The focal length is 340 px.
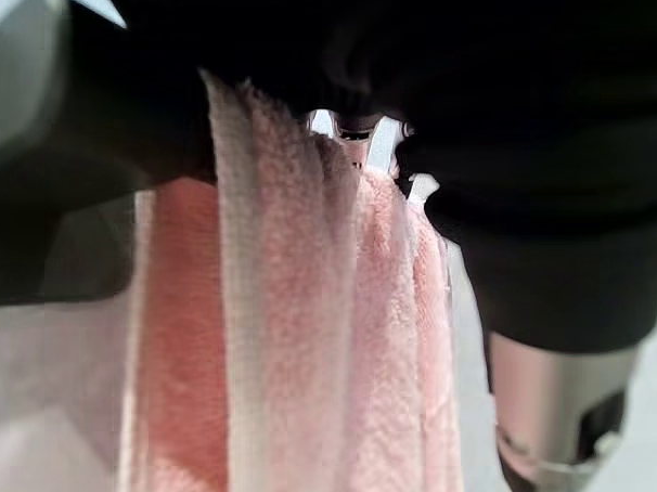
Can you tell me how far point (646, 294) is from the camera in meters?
0.08

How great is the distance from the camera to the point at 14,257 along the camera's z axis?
0.10 metres

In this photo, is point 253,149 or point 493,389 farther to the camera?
point 493,389

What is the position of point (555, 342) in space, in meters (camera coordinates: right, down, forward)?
(0.061, 0.026, 0.090)

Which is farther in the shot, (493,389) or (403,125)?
(493,389)

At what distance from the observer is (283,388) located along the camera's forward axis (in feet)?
0.40

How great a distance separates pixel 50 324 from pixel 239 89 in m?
0.10

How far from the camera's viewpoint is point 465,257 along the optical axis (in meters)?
0.09

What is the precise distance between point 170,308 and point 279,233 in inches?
2.12

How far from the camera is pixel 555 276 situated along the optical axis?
7.4 centimetres

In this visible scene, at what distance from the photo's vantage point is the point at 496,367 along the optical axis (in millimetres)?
113

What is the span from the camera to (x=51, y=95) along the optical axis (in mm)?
68

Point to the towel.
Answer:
[288,338]

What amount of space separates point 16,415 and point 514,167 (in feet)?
0.48

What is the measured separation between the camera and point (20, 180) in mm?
84

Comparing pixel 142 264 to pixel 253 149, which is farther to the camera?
pixel 142 264

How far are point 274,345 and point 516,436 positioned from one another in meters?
0.09

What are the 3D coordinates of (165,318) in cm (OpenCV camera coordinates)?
(-6.1, 2.7, 12.7)
